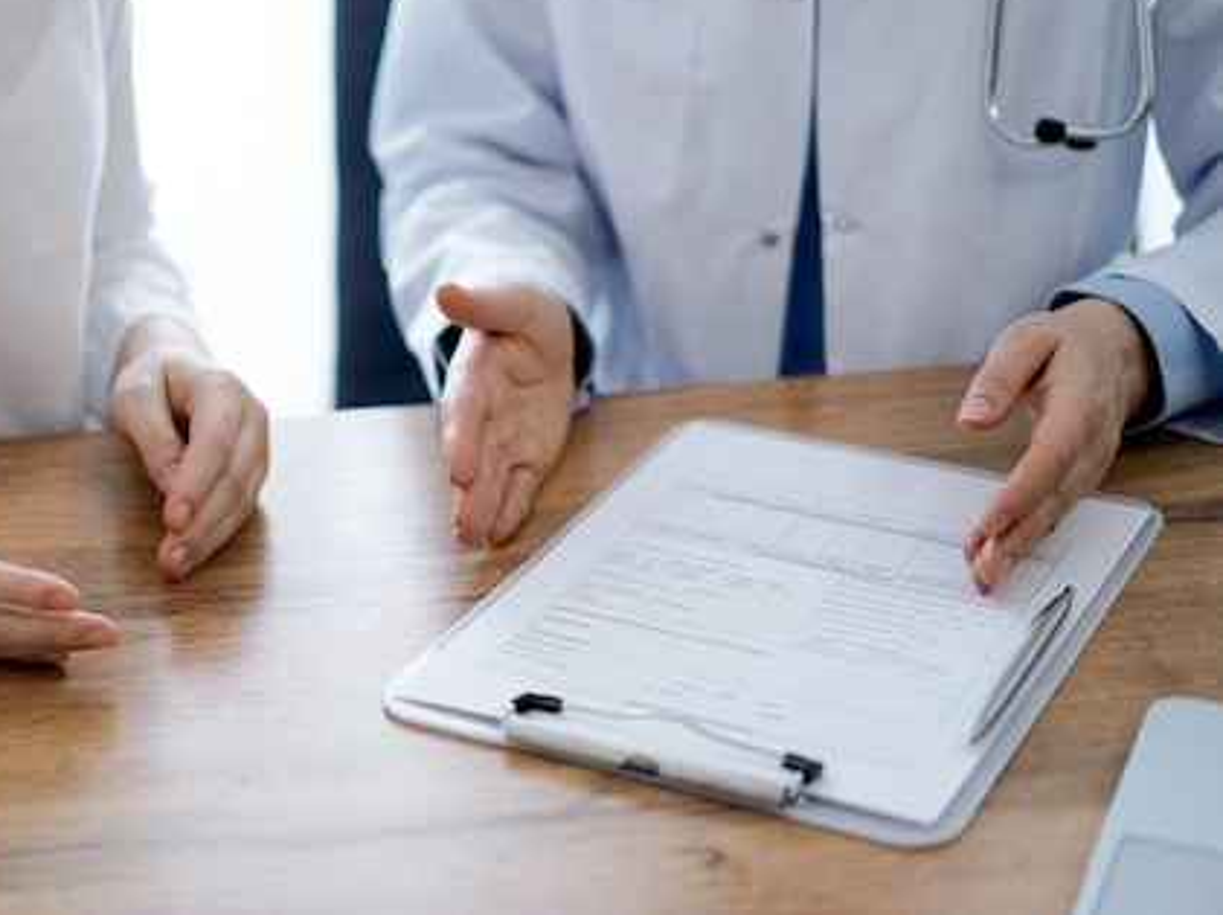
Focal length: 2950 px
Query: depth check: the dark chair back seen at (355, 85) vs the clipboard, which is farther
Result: dark chair back
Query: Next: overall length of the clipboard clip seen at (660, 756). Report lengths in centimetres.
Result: 10.8
